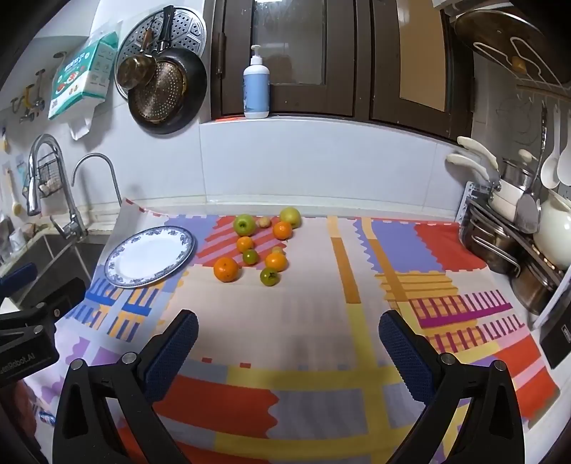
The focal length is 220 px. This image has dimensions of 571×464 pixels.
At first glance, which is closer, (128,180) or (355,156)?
(355,156)

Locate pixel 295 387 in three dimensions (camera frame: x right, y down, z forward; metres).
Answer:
(0.008, 0.159, 0.210)

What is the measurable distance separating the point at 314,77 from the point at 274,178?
0.288 metres

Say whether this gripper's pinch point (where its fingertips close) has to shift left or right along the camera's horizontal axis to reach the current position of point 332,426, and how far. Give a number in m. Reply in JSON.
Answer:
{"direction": "right", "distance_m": 0.045}

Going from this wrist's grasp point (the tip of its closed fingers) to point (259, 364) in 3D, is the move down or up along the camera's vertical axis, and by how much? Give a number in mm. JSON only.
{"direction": "down", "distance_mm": 106}

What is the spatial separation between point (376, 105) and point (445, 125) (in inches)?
8.96

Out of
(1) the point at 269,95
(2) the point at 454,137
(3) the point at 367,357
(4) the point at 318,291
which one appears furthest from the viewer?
(2) the point at 454,137

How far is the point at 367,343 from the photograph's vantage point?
258 mm

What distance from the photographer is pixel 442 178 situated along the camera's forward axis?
1.539 feet

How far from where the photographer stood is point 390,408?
17.8 centimetres

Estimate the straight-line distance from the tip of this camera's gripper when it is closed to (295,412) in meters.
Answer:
0.150

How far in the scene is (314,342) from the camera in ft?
0.864

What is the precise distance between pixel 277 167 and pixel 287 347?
0.387m

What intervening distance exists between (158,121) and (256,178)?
0.283 metres

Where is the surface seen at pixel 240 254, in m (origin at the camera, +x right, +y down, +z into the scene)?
(-0.095, 0.017, 0.422)

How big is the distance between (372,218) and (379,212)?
0.025 meters

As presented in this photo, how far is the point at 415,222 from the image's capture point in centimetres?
52.9

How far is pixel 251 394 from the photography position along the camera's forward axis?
0.200m

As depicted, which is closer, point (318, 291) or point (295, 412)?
point (295, 412)

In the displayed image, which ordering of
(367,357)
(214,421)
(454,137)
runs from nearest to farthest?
1. (214,421)
2. (367,357)
3. (454,137)

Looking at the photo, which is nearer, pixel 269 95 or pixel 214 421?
pixel 214 421

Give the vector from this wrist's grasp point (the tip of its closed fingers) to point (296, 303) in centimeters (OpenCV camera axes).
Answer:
(1.1, 5.0, 19.2)

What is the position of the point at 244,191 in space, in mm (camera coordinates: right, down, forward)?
(-108, -134, 525)

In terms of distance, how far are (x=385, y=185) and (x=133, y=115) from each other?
663 mm

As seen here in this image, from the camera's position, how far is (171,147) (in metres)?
0.455

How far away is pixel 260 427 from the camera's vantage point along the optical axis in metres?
0.167

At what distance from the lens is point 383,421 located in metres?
0.166
